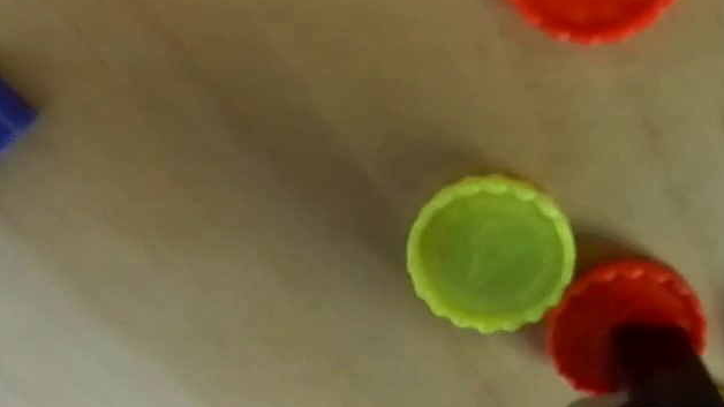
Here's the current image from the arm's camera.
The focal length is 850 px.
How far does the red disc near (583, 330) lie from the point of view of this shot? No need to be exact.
Around 160 mm.
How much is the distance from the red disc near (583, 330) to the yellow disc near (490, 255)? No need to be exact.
Around 24 mm.
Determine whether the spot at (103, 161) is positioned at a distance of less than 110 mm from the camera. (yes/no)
No.
